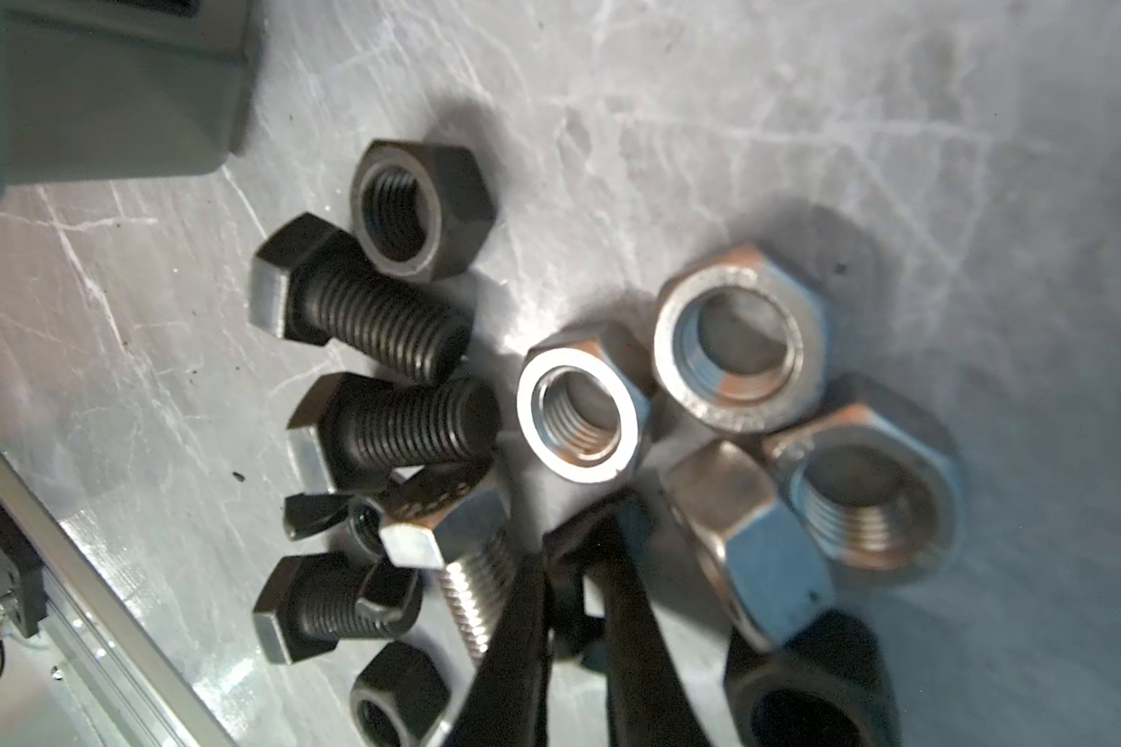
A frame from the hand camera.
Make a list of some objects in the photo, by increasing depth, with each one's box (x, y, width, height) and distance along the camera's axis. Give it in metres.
silver hex nut: [662, 442, 173, 209], 0.061 m
silver hex nut: [653, 244, 180, 190], 0.073 m
silver hex nut: [763, 374, 203, 214], 0.073 m
silver hex nut: [517, 321, 138, 163], 0.088 m
black hex bolt: [249, 213, 222, 171], 0.096 m
black hex bolt: [287, 373, 214, 118], 0.100 m
black hex nut: [351, 140, 144, 143], 0.103 m
black hex bolt: [253, 552, 169, 112], 0.126 m

